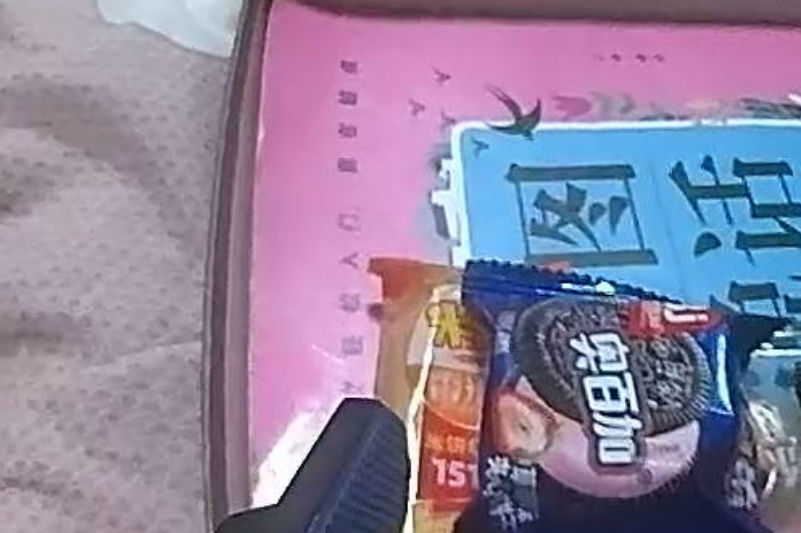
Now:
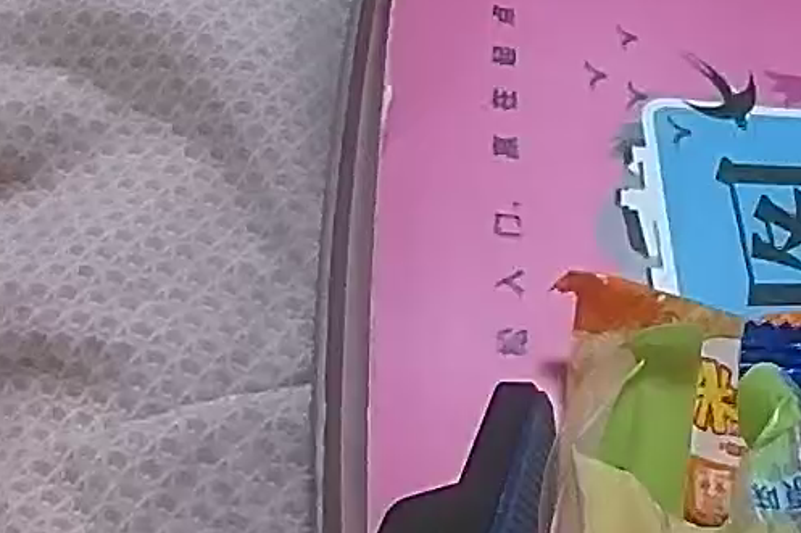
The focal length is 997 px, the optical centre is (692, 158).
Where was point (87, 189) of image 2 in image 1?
[55, 213]
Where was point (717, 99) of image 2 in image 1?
[510, 119]
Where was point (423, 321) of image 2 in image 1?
[288, 290]
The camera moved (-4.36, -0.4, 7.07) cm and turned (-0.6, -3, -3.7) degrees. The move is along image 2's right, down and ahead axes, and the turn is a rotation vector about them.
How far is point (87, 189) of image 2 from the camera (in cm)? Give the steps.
Match in image 1: (55, 213)
Lens distortion: too large to triangulate
Estimated depth ≈ 16.4 cm
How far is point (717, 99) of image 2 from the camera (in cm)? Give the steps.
Match in image 1: (510, 119)
Lens distortion: small
Without the rotation = (510, 119) rotated by (0.6, 3, 3.7) degrees = (567, 99)
Shift in x = 567 - 717 = -150 px
Pixels from centre = 567 - 692 = -125 px
Depth = (focal length * move right - pixels from centre * move ahead) / shift = (997 * (-4.36) - (-125) * 7.07) / (-150) = (-4346.92 - (-883.75)) / (-150) = -3463.17 / (-150) = 23.1 cm
